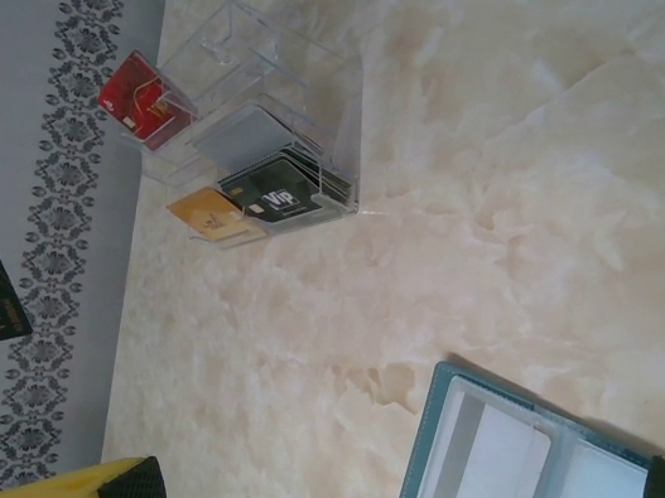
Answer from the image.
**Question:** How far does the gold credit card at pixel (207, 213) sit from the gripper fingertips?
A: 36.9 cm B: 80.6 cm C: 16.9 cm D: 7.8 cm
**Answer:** A

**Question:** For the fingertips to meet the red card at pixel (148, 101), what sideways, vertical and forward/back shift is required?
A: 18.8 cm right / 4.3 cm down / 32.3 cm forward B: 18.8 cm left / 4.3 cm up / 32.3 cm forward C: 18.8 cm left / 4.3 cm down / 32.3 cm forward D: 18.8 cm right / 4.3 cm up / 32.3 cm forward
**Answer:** B

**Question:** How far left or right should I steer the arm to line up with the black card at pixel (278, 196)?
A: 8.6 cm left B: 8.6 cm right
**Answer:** A

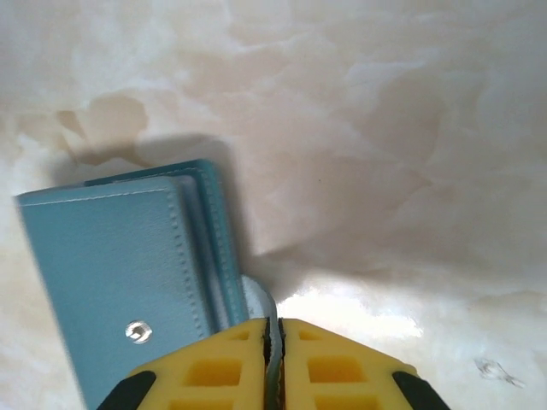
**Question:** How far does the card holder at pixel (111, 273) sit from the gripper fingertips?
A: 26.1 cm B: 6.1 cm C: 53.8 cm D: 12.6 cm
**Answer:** B

